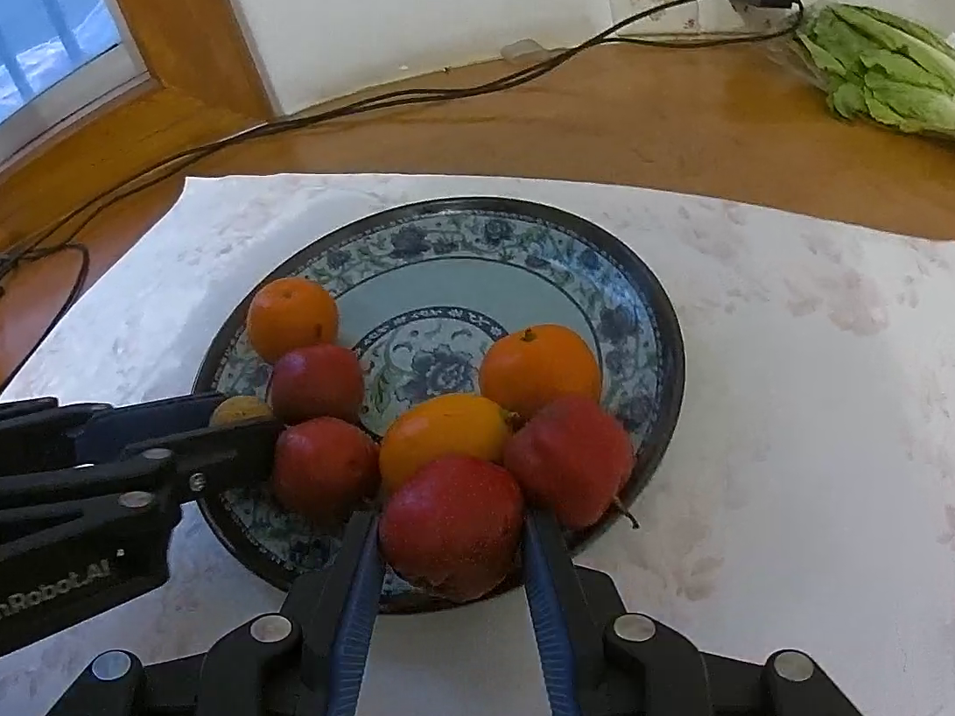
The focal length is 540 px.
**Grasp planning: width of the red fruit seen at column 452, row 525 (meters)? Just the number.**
0.029

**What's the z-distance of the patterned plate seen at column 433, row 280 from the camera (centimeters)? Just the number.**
22.1

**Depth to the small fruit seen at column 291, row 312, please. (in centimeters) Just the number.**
18.4

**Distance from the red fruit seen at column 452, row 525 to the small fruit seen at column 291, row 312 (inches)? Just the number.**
4.3

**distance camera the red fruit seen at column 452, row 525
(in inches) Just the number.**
4.2

